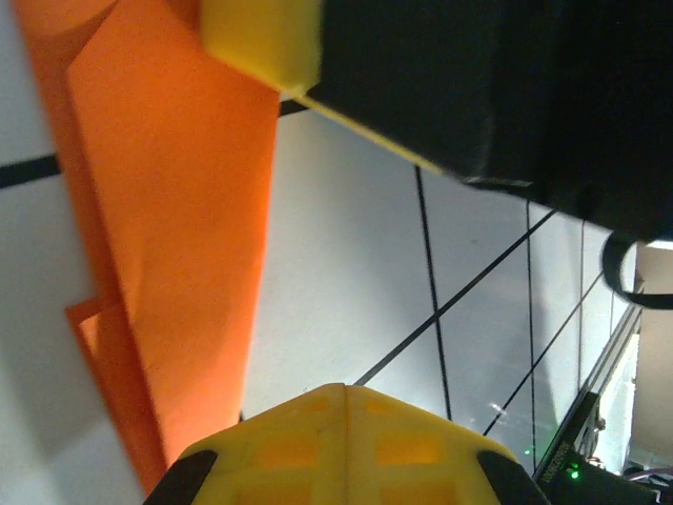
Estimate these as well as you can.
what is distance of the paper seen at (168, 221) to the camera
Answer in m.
0.097 meters.
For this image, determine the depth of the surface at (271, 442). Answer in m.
0.071 meters.
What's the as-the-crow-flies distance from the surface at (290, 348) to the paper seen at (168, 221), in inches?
2.2 inches.
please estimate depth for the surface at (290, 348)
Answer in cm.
13.0 centimeters.
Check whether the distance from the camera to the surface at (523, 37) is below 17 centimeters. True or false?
True.
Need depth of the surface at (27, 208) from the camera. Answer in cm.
7.8 centimeters.
